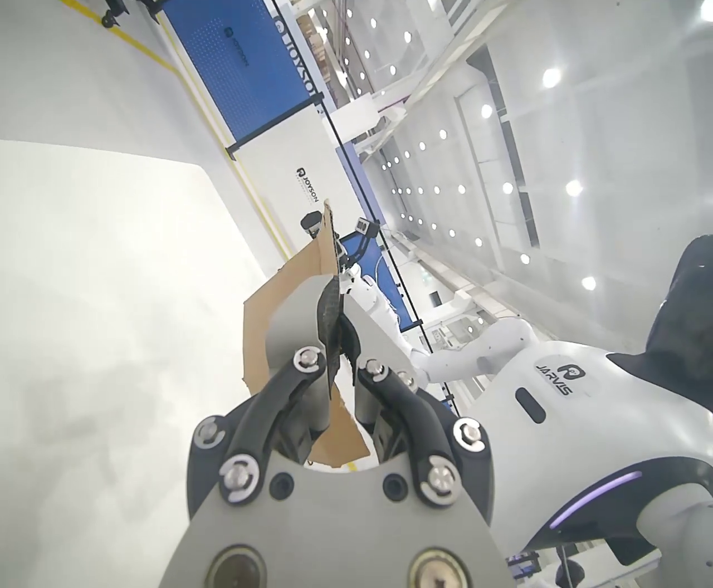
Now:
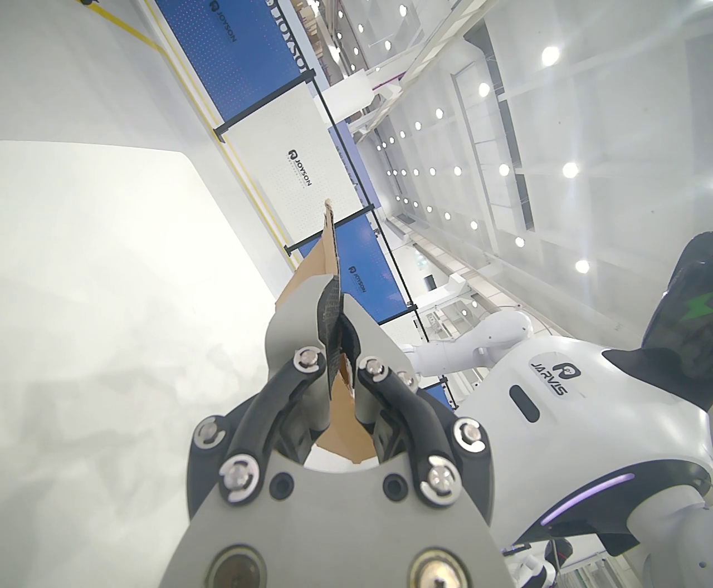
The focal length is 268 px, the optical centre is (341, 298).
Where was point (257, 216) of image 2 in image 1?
[265, 230]
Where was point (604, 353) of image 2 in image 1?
[608, 356]
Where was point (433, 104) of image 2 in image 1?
[436, 126]
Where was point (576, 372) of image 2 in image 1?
[580, 372]
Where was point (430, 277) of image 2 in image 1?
[435, 293]
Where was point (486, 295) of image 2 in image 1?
[491, 311]
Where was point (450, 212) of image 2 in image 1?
[455, 230]
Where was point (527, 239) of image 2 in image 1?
[532, 256]
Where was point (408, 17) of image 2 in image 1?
[412, 43]
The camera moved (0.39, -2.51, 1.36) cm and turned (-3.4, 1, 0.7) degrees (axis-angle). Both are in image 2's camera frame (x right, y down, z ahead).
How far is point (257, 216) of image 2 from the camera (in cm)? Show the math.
Match in image 1: (265, 230)
Lens distortion: small
With the camera's turn undone = (265, 230) rotated by (3.4, -1, -0.7) degrees = (258, 213)
Shift in y = 213 − 216 = -3 px, too small to triangulate
Depth by eye ≈ 294.0 cm
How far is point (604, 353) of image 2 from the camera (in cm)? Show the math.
Match in image 1: (608, 356)
Lens distortion: too large to triangulate
Depth by eye ≈ 40.4 cm
